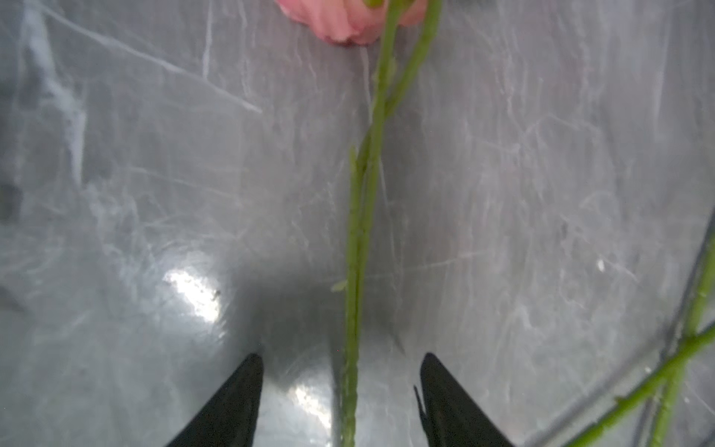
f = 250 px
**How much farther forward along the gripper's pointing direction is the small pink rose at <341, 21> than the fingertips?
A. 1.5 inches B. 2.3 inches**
A

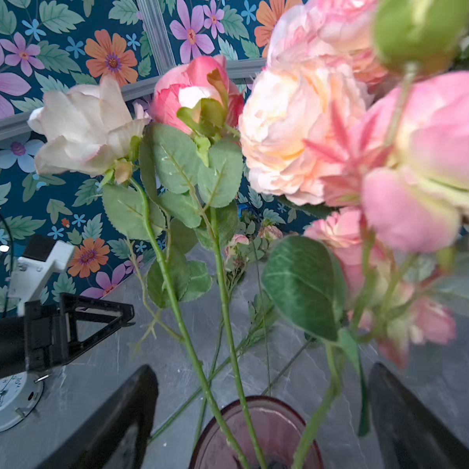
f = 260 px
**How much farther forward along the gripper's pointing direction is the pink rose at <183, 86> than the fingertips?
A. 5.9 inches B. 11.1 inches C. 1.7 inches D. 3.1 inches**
A

